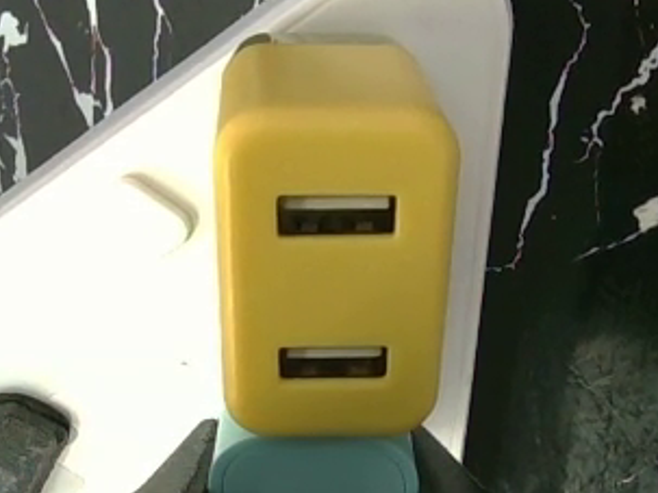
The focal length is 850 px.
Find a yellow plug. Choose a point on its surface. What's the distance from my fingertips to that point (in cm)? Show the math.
Where the fingertips would meet: at (311, 443), depth ≈ 14.9 cm
Yellow plug: at (335, 137), depth ≈ 8.7 cm
Ahead = object depth − fingertip depth = 8.7 − 14.9 = -6.2 cm
Right of the fingertips ≈ 0.3 cm
Down from the fingertips ≈ -3.9 cm
Straight-line distance = √(ahead² + right² + down²) = √((-6.2)² + 0.3² + (-3.9)²) = 7.3 cm
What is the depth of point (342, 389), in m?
0.101
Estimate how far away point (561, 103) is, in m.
0.147
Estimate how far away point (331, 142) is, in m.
0.088
